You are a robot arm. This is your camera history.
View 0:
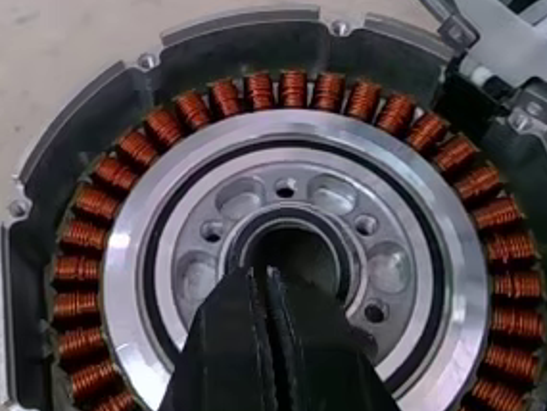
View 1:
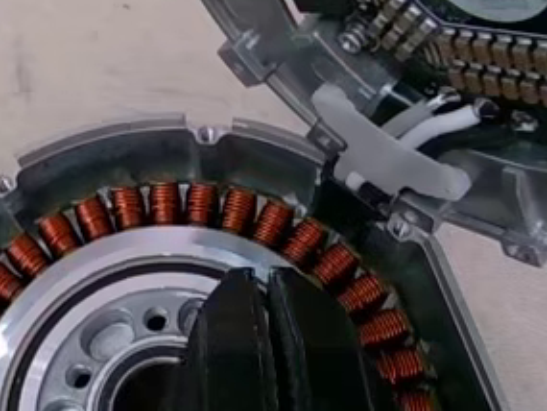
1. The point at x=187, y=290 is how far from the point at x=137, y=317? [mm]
About 8 mm.
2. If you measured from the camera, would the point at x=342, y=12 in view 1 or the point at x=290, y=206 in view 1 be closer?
The point at x=342, y=12 in view 1.
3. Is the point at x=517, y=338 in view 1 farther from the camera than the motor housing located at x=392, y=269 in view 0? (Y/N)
Y.
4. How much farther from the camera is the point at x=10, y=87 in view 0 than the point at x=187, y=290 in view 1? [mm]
46 mm.
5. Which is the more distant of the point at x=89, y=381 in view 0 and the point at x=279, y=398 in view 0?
The point at x=89, y=381 in view 0.
